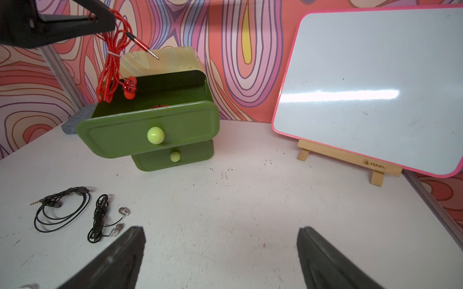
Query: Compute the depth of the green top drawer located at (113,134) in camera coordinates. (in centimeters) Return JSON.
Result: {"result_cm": 23.9}
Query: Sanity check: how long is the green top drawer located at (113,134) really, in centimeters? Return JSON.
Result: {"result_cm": 19.8}
